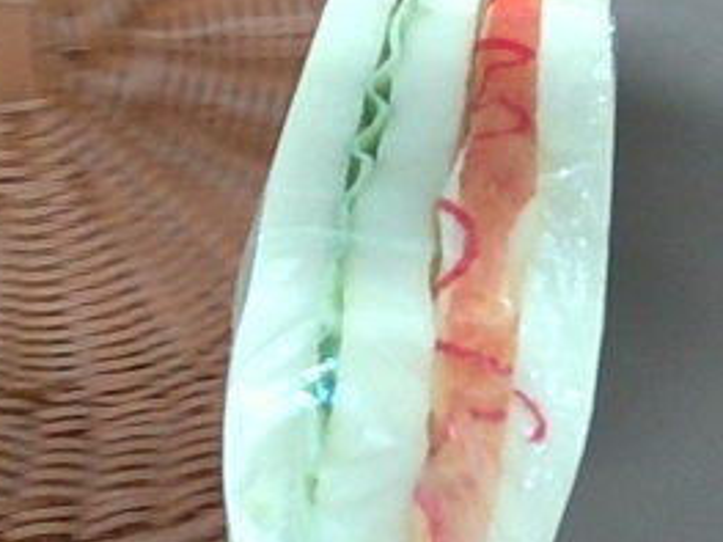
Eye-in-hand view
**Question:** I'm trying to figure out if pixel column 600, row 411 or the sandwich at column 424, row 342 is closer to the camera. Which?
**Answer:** the sandwich at column 424, row 342

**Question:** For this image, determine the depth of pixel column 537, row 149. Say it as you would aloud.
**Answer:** fourteen centimetres

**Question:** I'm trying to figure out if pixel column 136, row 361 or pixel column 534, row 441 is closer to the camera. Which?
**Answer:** pixel column 534, row 441

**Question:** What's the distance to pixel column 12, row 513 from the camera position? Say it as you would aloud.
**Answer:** thirty-two centimetres

